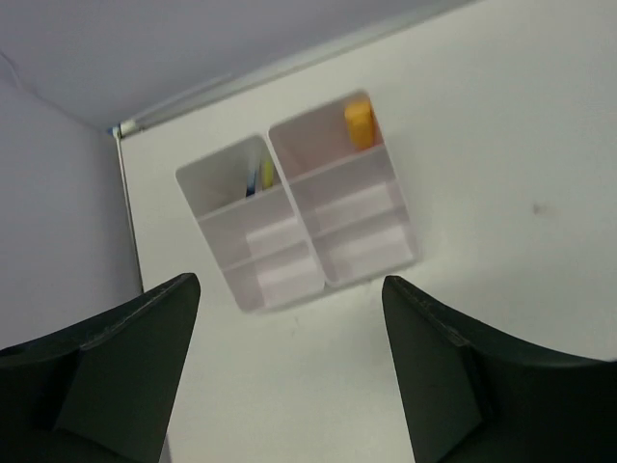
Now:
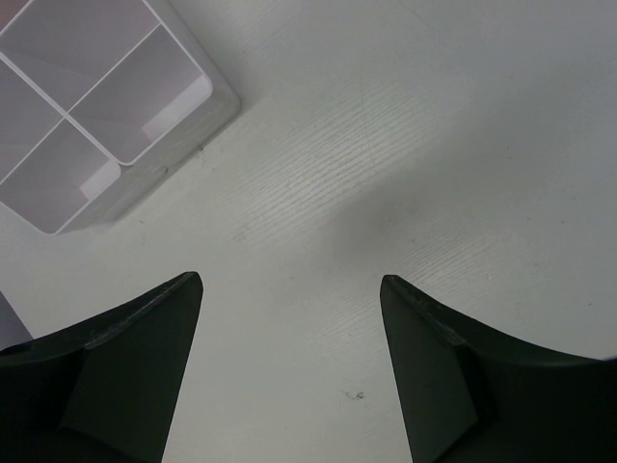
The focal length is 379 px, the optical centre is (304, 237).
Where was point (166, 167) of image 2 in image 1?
[338, 285]
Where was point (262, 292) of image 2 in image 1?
[381, 416]
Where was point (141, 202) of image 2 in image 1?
[303, 303]
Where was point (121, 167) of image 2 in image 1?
[326, 283]
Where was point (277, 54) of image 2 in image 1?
[455, 234]
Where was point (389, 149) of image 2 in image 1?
[529, 336]
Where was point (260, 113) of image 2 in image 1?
[428, 271]
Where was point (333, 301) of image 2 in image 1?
hidden
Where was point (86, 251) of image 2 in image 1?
[239, 325]
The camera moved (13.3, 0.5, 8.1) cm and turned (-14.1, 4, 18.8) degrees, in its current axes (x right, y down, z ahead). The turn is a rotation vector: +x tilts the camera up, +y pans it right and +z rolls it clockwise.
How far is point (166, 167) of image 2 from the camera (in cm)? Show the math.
Match in image 1: (338, 285)
Lens distortion: small
Corrected for the turn = (338, 285) rotated by (14.1, -4, -18.8) degrees = (310, 184)
Parallax in x = 310 - 166 = 144 px
Pixels from centre = 310 - 304 = 6 px
Depth = (focal length * move right - pixels from centre * move ahead) / parallax = (379 * 13.3 - 6 * 8.1) / 144 = (5040.7 - 48.6) / 144 = 4992.1 / 144 = 34.7 cm
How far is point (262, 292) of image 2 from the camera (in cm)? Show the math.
Match in image 1: (381, 416)
Lens distortion: small
Corrected for the turn = (381, 416) rotated by (14.1, -4, -18.8) degrees = (384, 285)
Parallax in x = 384 - 262 = 122 px
Pixels from centre = 384 - 304 = 80 px
Depth = (focal length * move right - pixels from centre * move ahead) / parallax = (379 * 13.3 - 80 * 8.1) / 122 = (5040.7 - 648) / 122 = 4392.7 / 122 = 36.0 cm
